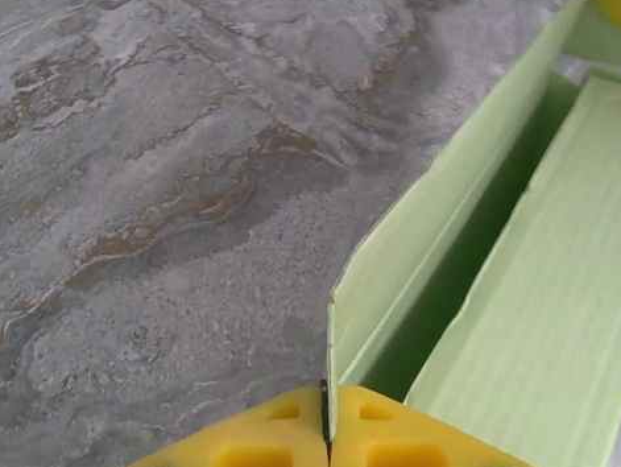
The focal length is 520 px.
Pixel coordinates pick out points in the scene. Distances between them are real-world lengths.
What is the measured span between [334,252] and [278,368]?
0.06 m

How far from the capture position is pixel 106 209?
235mm

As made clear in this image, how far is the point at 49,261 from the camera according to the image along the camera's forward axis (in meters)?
0.22

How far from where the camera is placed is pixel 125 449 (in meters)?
0.19

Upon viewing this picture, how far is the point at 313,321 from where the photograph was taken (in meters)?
0.22

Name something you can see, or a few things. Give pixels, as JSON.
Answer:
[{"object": "paper box", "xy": [566, 264]}]

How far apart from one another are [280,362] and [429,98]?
7.04 inches

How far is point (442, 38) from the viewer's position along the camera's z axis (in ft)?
1.08

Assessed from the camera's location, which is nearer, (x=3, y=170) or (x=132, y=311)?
(x=132, y=311)

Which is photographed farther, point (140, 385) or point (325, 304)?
point (325, 304)

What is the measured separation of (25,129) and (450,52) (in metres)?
0.25

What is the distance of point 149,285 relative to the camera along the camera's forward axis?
0.22 meters

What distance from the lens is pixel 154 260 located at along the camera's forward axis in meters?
0.23

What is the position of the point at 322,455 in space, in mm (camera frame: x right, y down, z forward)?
(2, 28, 66)

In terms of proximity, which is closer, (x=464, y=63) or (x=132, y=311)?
(x=132, y=311)

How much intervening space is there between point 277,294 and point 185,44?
0.16 m

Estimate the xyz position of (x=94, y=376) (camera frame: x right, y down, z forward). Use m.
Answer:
(-0.082, 0.054, 0.198)

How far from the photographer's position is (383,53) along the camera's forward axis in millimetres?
315
